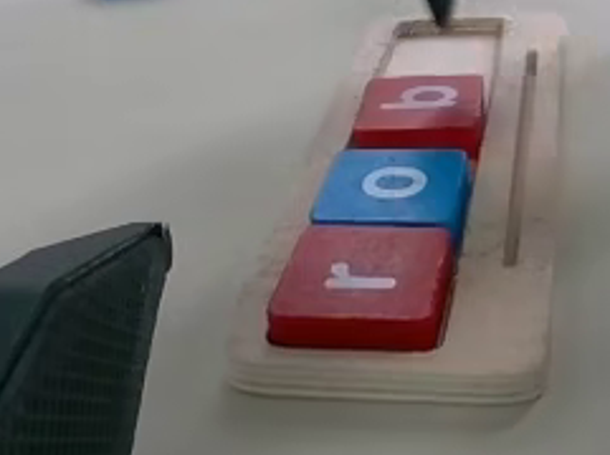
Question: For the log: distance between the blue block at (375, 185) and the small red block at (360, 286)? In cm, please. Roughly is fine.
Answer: 4cm

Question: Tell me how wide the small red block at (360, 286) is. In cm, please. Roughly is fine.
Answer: 3cm

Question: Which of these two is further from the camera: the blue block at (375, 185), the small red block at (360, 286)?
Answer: the blue block

